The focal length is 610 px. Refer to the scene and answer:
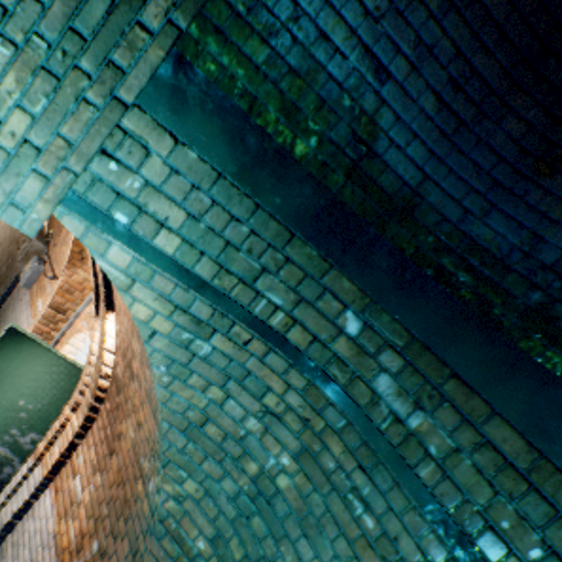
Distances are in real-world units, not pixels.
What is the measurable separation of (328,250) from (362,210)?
26 centimetres

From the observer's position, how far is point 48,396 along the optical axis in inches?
218

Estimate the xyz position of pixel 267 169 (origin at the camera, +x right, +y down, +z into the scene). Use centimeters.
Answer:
(-9, -51, 292)

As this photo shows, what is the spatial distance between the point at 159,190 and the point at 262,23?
81 centimetres

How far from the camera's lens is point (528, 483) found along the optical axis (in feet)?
8.61

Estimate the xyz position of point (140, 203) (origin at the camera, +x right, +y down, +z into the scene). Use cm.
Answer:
(-66, -35, 275)

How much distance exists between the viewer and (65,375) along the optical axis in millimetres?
5507

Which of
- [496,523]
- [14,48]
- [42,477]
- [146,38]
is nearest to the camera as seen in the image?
[14,48]

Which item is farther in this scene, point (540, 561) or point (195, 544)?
point (195, 544)

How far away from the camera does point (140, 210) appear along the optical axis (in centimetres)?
277

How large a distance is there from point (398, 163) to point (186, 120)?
111 centimetres

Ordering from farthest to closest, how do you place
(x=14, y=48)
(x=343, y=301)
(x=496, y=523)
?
1. (x=343, y=301)
2. (x=496, y=523)
3. (x=14, y=48)

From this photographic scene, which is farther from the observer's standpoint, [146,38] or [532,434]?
[532,434]

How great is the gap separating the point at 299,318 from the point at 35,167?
1.62 meters

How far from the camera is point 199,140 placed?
2.71 m

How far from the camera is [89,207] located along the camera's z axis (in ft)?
8.65

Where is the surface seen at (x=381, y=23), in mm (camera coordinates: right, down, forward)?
(400, -1099, 2836)

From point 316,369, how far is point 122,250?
4.17 feet

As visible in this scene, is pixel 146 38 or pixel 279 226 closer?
pixel 146 38

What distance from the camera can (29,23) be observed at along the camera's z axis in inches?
84.4

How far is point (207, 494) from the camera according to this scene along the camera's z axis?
11.5 feet

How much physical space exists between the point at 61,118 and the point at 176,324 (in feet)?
4.03

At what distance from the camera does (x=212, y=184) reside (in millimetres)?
2858
